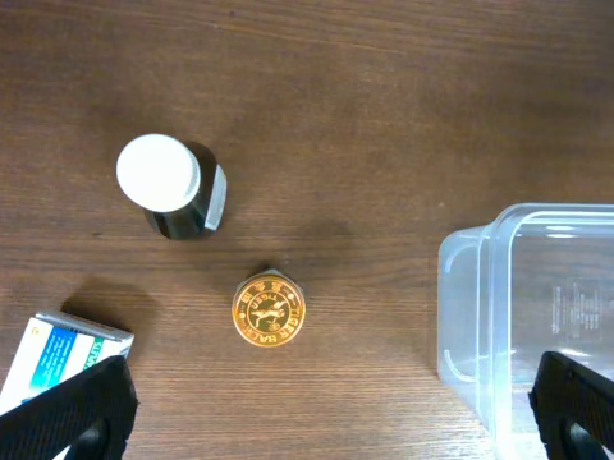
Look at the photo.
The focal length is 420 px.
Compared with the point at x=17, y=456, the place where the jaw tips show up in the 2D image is higher.
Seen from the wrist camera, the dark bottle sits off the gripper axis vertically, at 0.020 metres up.
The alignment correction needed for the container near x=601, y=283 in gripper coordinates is 0.204 metres right and 0.104 metres down.
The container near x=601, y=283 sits 0.303 metres from the gripper's fingertips.
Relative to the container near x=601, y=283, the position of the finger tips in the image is lower.
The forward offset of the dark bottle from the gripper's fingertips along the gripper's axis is 0.087 metres.
